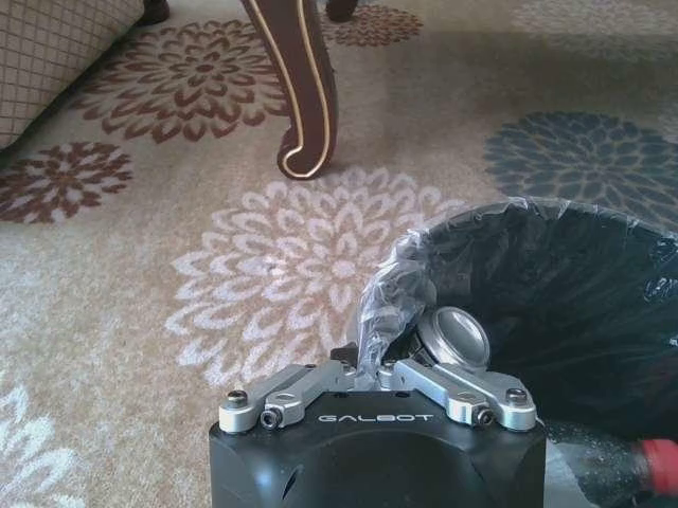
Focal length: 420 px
Which of the point at 539,269 and the point at 336,174 is at the front, depth-wise?
The point at 539,269.

which is nearer, the point at 286,229 or the point at 179,306
The point at 179,306.

Estimate the distance between the camera and the point at 642,193. Roughly is fine.
656 millimetres.

When you look at this picture and think about how far things are from the camera, which would you say is nearer, the point at 658,273 or the point at 14,348?
The point at 658,273.

Kindly provide the distance between the point at 179,306 and the point at 336,174. Roughly is fine.
329 millimetres.

